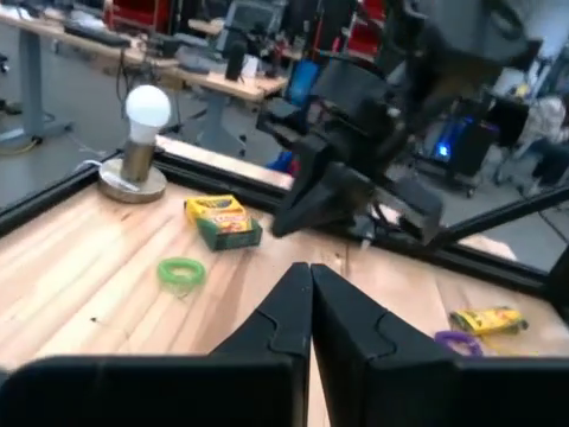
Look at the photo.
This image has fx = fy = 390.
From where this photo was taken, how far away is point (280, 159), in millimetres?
2207 millimetres

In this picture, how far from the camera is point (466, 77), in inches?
10.9 inches

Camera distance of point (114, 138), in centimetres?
284.8 centimetres

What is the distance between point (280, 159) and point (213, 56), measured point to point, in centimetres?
64.9 centimetres

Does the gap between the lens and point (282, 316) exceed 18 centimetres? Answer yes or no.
no

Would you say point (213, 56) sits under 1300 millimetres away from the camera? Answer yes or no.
no

